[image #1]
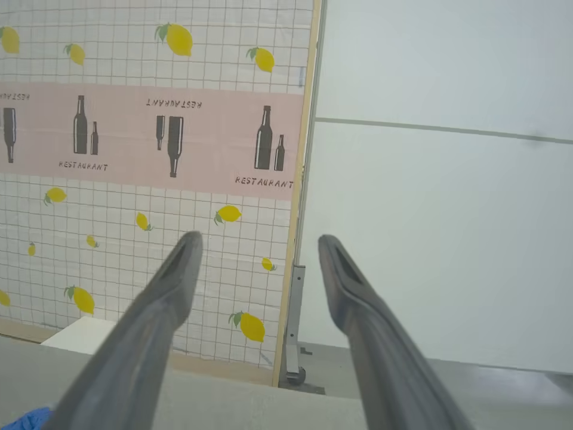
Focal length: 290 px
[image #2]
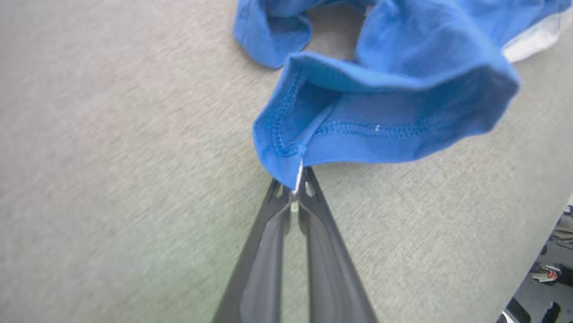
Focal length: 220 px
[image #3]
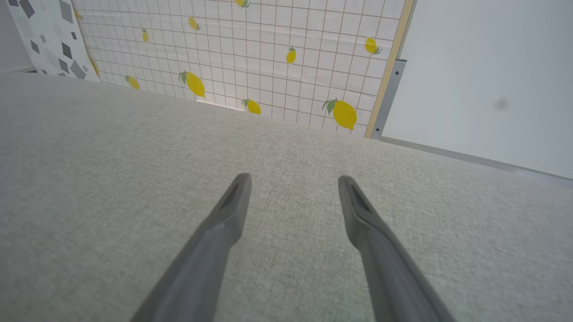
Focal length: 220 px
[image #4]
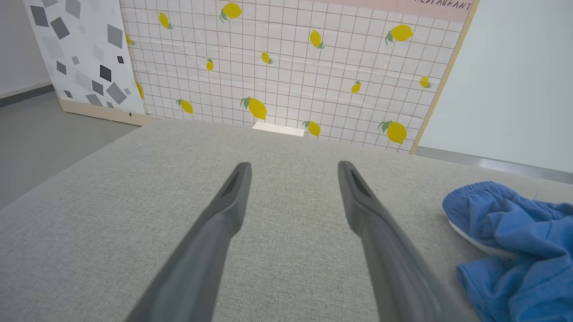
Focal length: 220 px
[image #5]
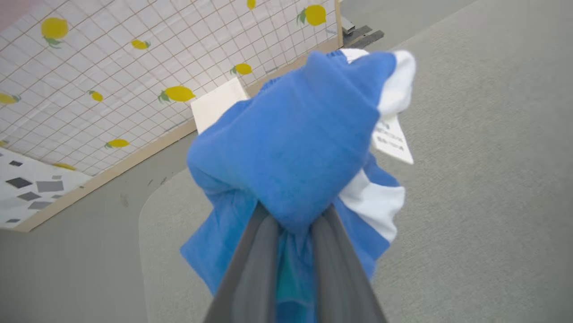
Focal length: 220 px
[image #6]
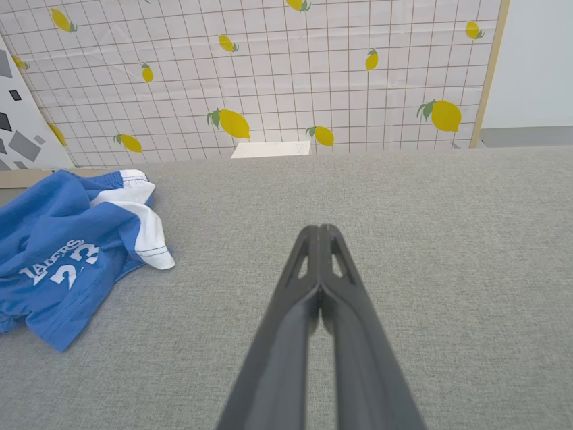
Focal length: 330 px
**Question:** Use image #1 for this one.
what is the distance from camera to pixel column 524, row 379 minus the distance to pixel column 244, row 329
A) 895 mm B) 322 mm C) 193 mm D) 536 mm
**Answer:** C

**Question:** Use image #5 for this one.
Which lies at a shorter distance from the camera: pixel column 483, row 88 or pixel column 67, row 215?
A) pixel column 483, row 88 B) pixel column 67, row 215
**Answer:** A

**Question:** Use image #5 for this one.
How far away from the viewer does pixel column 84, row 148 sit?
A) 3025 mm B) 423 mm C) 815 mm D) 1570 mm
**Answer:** C

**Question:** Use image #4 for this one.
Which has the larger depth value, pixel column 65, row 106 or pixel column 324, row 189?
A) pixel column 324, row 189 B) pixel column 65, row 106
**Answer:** B

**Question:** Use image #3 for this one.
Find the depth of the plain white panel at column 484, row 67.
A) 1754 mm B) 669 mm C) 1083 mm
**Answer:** B

